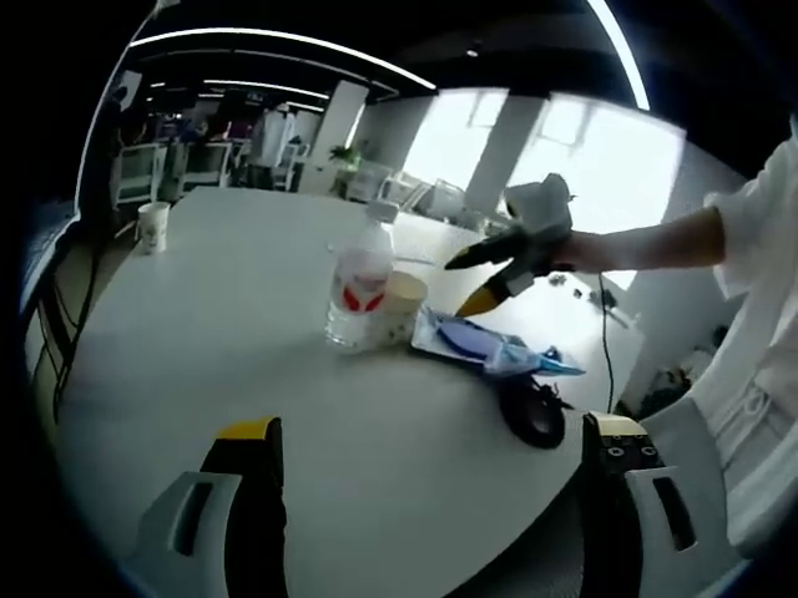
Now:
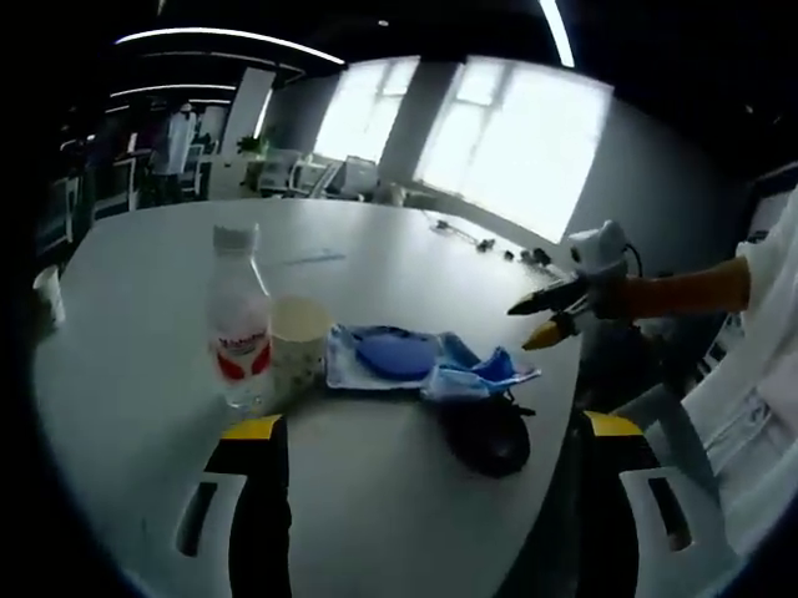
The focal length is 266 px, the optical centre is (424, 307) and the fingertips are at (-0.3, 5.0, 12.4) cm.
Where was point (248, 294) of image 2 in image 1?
[387, 250]
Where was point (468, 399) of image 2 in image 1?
[519, 370]
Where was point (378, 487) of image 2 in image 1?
[436, 426]
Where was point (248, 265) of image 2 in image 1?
[391, 231]
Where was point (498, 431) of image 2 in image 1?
[540, 412]
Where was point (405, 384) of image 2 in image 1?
[473, 359]
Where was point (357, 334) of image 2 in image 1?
[440, 317]
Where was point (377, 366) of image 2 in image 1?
[452, 342]
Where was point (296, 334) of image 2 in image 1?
[402, 295]
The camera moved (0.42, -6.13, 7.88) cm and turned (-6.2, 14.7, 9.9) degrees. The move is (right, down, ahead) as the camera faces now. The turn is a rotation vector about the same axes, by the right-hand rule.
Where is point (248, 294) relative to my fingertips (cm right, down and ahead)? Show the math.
Match in image 1: (387, 250)
Lens distortion: noticeable, but triangulation still works here
Without the rotation = (387, 250) rotated by (6.2, -14.7, -9.9) degrees = (298, 228)
Disparity in y = 228 - 294 = -66 px
Pixels from centre = 228 - 307 = -79 px
Depth = (focal length * move down - pixels from centre * move ahead) / disparity = (266 * (-6.13) - (-79) * 7.88) / (-66) = (-1630.58 - (-622.52)) / (-66) = -1008.06 / (-66) = 15.3 cm
Right of the camera ~ -12.1 cm
Down from the camera ~ -0.9 cm
Offset = (right, down, depth) - fingertips = (-12.1, -0.9, 15.3) - (-0.3, 5.0, 12.4) = (-11.8, -5.9, 2.9) cm
Would closing now pinch that exact spot? no
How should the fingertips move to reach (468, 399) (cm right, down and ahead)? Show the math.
Match in image 1: (519, 370)
Lens distortion: small
Without the rotation = (519, 370) rotated by (6.2, -14.7, -9.9) degrees = (453, 327)
Disparity in y = 327 - 399 = -72 px
Pixels from centre = 327 - 307 = 20 px
Depth = (focal length * move down - pixels from centre * move ahead) / disparity = (266 * (-6.13) - 20 * 7.88) / (-72) = (-1630.58 - 157.6) / (-72) = -1788.18 / (-72) = 24.8 cm
Right of the camera ~ 4.3 cm
Down from the camera ~ 9.1 cm
Offset = (right, down, depth) - fingertips = (4.3, 9.1, 24.8) - (-0.3, 5.0, 12.4) = (4.6, 4.1, 12.4) cm
Would closing now pinch that exact spot? no
